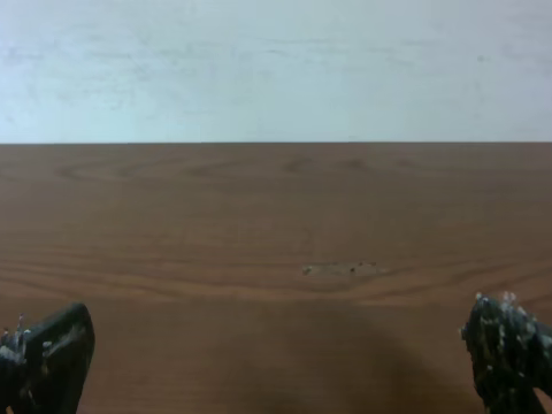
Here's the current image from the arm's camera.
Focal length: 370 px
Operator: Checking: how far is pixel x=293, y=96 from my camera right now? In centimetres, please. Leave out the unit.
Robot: 57
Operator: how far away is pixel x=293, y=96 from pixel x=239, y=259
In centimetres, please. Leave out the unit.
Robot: 31
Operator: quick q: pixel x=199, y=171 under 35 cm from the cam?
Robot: No.
